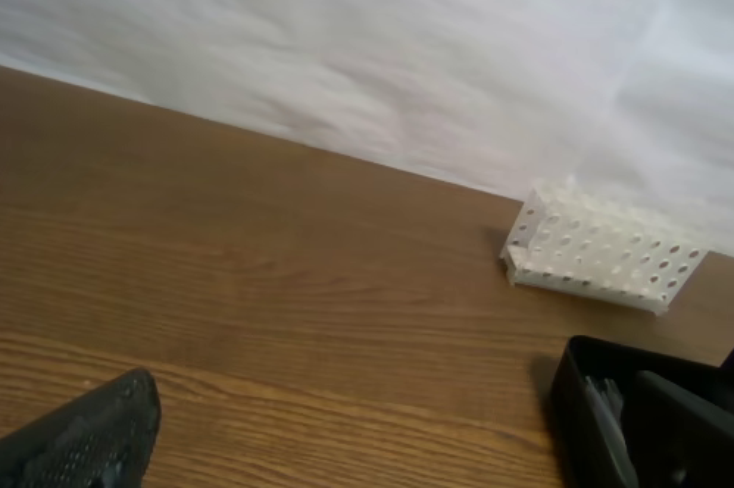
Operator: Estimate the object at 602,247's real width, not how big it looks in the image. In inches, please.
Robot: 4.0
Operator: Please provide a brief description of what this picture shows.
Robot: A brown wood-grain surface holds a white perforated object and a black open container in front of a white backdrop, with dark gripper fingers visible at the lower edges.
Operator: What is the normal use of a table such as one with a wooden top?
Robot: It is normally used to support objects at a convenient height for work or dining.
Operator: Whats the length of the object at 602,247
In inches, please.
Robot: 7.6
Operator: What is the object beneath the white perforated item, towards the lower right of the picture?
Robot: A black open-topped container
